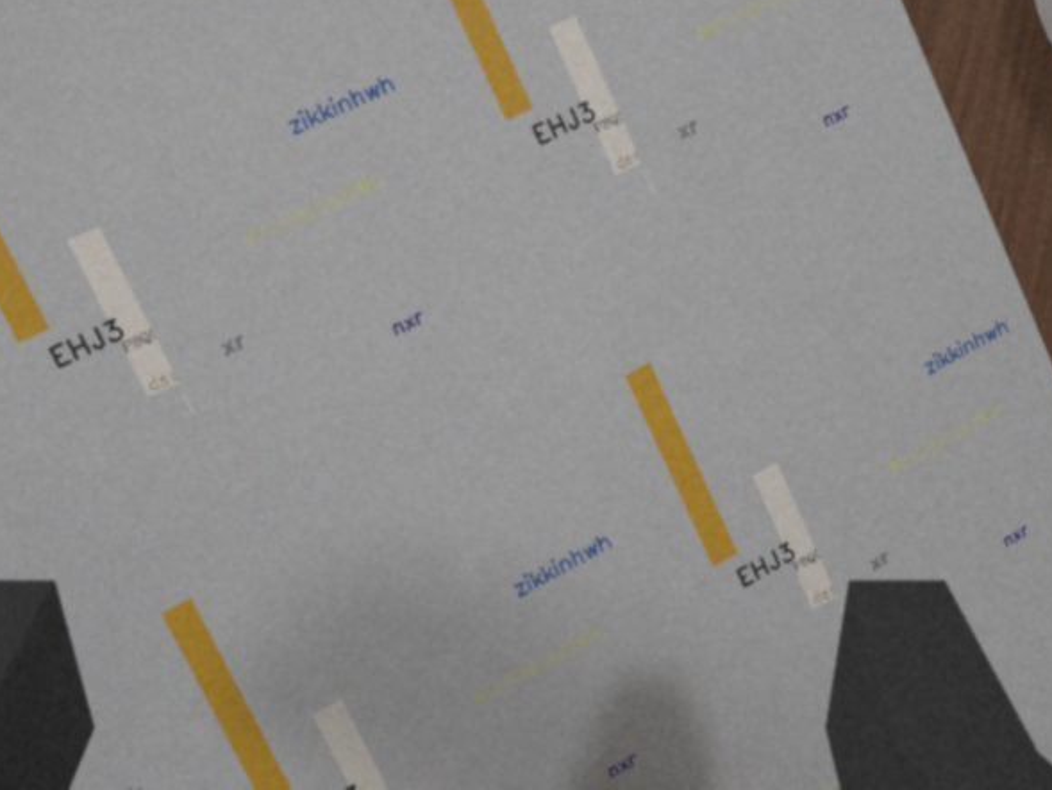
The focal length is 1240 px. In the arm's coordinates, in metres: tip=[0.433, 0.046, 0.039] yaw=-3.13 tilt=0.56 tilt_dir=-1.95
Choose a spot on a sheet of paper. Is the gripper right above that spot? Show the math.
Sheet of paper: pixel (425, 356)
Spot straight below the gripper: (418, 596)
Offset right in the image ≈ 0.001 m
Offset up in the image ≈ 0.030 m
Image right, in the arm's axes = (cos(yaw), sin(yaw)) = (cos(-3.13), sin(-3.13)) = (-1.000, -0.012)
Image up, in the arm's axes = (-sin(yaw), cos(yaw)) = (0.012, -1.000)
Move = offset right × image right + offset up × image up = 0.001 × (-1.000, -0.012) + 0.030 × (0.012, -1.000) = (-0.001, -0.030) m
New position = tip + move = (0.433, 0.046) + (-0.001, -0.030) = (0.432, 0.016) m
Distance to move = √((-0.001)² + (-0.030)²) = 0.030 m
Lined up (within 0.02 m)? 0.030 ≥ 0.02, so no
